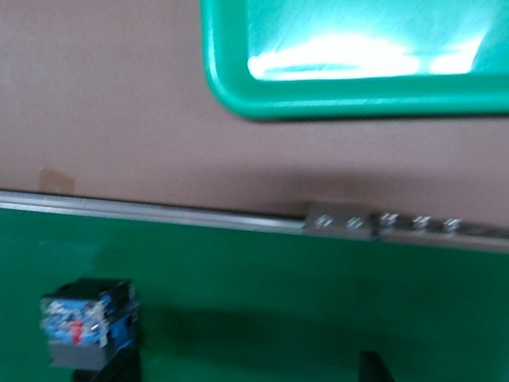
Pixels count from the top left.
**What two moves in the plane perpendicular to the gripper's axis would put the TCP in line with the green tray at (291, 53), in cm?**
2.0 centimeters to the right and 15.4 centimeters up.

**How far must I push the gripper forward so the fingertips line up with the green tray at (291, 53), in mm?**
Roughly 79 millimeters.

